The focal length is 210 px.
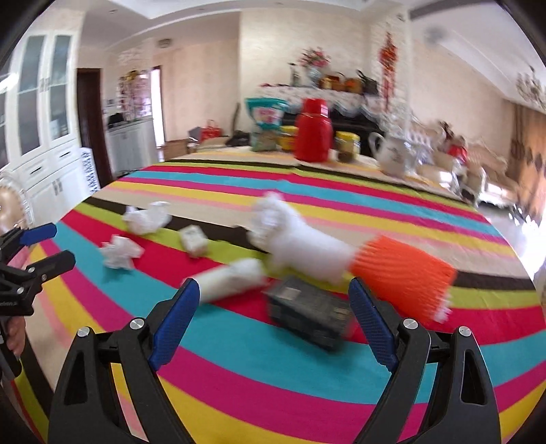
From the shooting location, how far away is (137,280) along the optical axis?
9.43 inches

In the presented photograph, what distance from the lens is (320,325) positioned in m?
0.16

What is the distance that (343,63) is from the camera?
205.8 cm

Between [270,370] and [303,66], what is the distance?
2877mm

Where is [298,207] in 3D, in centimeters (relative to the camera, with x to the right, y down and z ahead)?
(4.7, -3.6, 42.0)

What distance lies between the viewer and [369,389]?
130 mm

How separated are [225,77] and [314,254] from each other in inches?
164.17

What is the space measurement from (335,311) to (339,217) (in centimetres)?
25.0

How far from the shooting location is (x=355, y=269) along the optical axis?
0.22m

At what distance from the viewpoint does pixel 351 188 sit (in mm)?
513

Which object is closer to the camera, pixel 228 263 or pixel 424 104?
pixel 228 263

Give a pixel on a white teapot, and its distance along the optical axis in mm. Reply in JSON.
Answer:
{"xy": [392, 154], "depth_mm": 589}

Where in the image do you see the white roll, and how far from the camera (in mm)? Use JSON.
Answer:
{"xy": [232, 278], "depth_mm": 224}

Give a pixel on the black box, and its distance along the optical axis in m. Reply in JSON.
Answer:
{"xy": [307, 311], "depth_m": 0.169}

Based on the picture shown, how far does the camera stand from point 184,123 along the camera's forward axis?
363.6 cm

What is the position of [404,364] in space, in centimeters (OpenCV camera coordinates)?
(4.4, 4.7, 4.9)

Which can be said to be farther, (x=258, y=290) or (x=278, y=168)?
(x=278, y=168)

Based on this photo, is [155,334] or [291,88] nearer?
[155,334]

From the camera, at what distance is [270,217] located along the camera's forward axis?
0.26 metres

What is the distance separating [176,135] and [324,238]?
451.2 centimetres
